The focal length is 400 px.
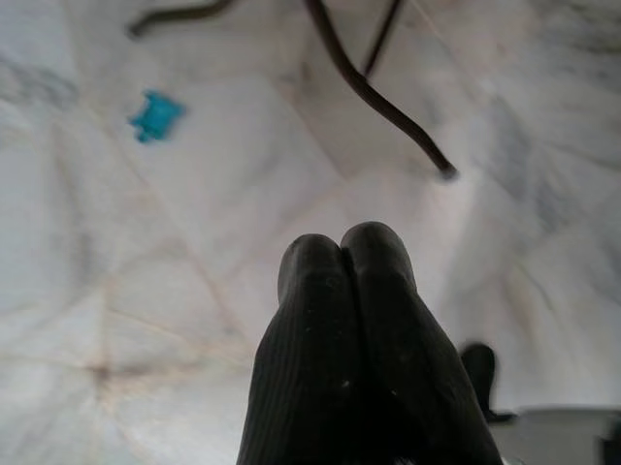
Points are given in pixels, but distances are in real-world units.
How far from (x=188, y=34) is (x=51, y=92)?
0.279 metres

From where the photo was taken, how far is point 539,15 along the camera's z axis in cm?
84.1

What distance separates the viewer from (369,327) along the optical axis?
0.063m

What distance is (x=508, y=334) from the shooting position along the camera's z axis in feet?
2.132

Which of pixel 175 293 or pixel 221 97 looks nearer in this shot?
pixel 175 293

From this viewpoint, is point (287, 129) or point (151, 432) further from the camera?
point (287, 129)

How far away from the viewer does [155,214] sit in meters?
0.663

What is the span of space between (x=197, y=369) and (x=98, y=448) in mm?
185

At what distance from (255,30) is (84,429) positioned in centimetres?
77.4

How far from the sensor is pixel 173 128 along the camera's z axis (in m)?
0.707

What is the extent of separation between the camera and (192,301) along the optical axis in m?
0.642

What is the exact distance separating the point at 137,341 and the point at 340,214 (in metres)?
0.387

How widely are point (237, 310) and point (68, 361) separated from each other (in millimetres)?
274

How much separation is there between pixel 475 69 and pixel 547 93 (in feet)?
0.533

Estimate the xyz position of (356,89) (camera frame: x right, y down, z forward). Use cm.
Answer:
(6.1, -20.0, 55.3)

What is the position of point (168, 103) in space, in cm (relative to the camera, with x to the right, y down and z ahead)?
(-26.2, -23.4, 71.4)

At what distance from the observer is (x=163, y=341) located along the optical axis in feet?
2.068

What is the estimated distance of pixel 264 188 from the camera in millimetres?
682

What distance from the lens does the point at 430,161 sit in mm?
705

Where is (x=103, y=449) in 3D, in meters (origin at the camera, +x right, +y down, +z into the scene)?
(-0.320, 0.334, 0.601)

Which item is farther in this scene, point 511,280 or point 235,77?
point 235,77
